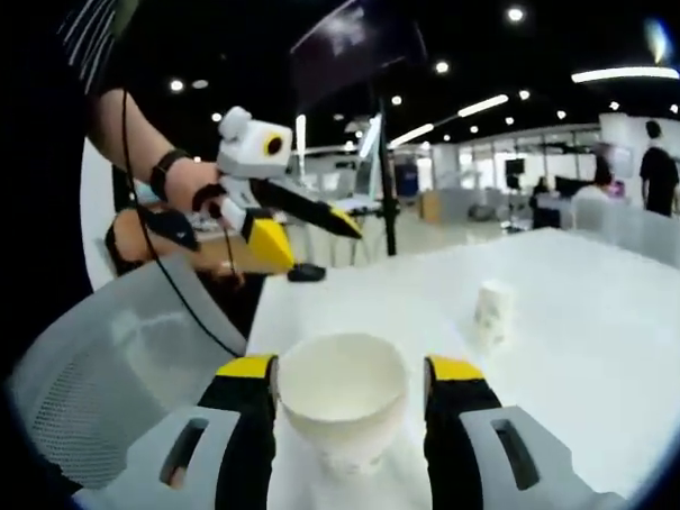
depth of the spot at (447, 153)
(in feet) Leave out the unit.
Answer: 14.4
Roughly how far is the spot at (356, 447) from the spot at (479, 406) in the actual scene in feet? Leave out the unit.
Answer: 0.2
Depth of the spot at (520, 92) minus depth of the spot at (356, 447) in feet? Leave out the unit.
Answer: 7.7
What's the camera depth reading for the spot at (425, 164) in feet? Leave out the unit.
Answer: 15.3
